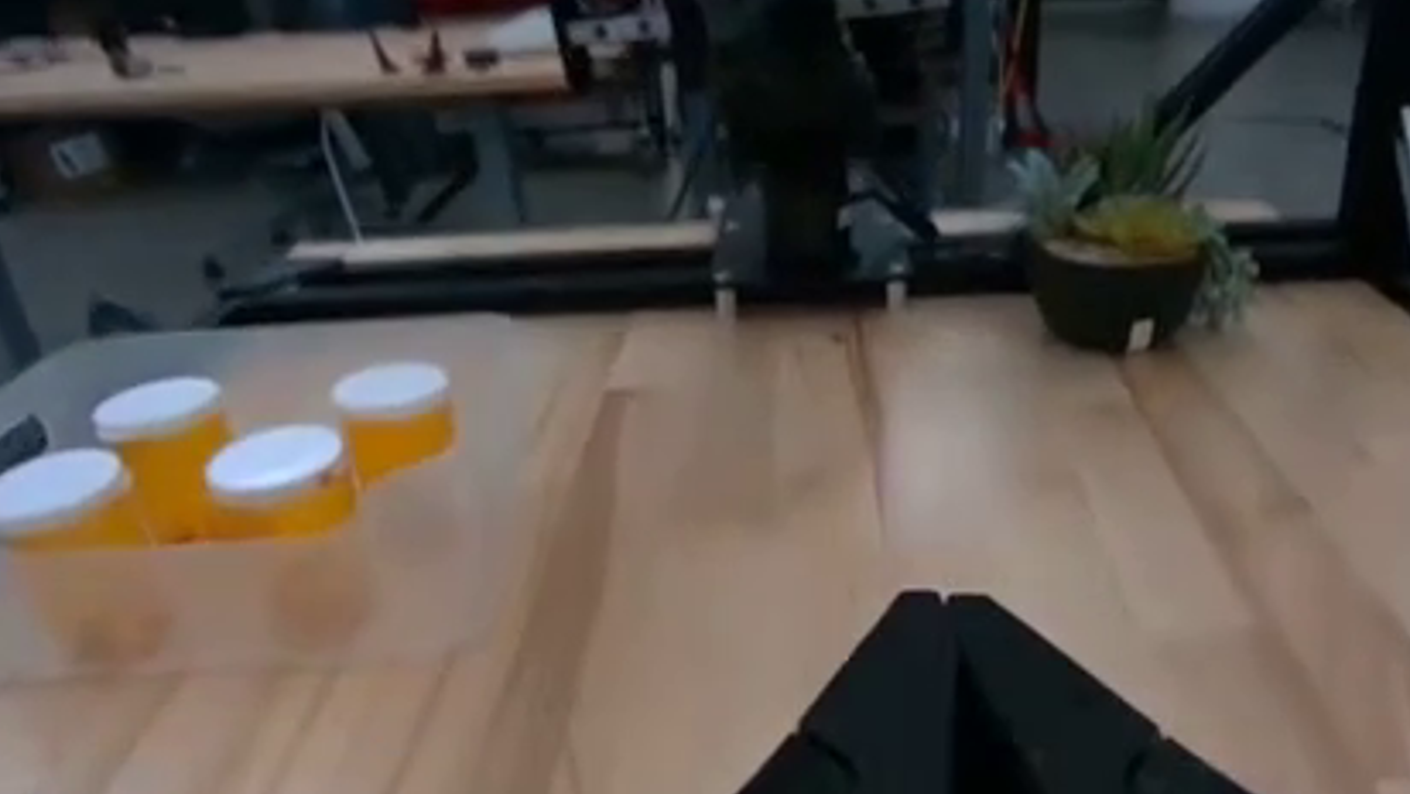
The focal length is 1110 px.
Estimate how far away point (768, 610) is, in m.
0.421
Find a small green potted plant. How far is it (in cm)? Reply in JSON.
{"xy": [1141, 268], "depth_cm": 58.5}
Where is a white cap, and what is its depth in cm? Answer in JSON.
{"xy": [63, 487], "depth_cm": 37.3}
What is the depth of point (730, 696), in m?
0.380
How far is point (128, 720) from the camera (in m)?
0.376
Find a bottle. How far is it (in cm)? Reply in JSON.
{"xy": [159, 422], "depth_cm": 42.4}
